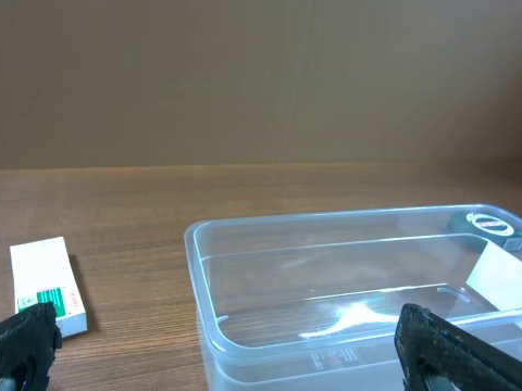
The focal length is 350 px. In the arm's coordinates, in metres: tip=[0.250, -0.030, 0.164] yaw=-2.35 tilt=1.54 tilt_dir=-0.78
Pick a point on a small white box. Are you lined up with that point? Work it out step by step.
Small white box: pixel (44, 275)
Where the gripper would land if it went straight down: below the image
Error right in the image ≈ -0.159 m
Error up in the image ≈ 0.180 m
Image right, in the arm's axes = (cos(yaw), sin(yaw)) = (cos(-2.35), sin(-2.35)) = (-0.703, -0.711)
Image up, in the arm's axes = (-sin(yaw), cos(yaw)) = (0.711, -0.703)
Move = error right * image right + error up * image up = -0.159 * (-0.703, -0.711) + 0.180 * (0.711, -0.703) = (0.240, -0.013) m
Target = tip + move = (0.250, -0.030) + (0.240, -0.013) = (0.490, -0.043) m
Length of the move = sqrt(0.240^2 + (-0.013)^2) = 0.240 m
Lined up (within 0.02 m)? 0.240 >= 0.02, so no
